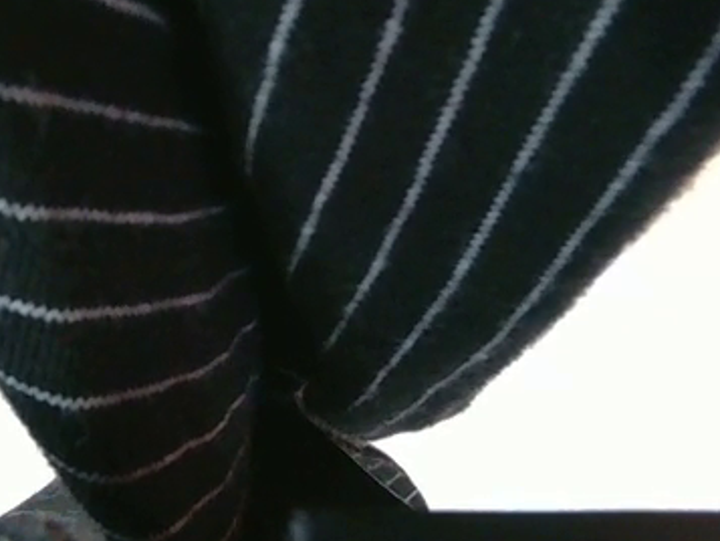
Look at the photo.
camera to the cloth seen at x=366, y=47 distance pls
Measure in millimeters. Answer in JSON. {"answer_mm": 54}
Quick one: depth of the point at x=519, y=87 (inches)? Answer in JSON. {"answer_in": 2.2}
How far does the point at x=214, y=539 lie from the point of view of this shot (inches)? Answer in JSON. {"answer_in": 2.9}
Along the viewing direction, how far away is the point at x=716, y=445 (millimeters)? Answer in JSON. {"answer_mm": 360}
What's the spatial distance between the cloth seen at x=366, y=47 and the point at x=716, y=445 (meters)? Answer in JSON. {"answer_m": 0.345}
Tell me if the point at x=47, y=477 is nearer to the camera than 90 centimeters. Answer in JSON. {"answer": true}
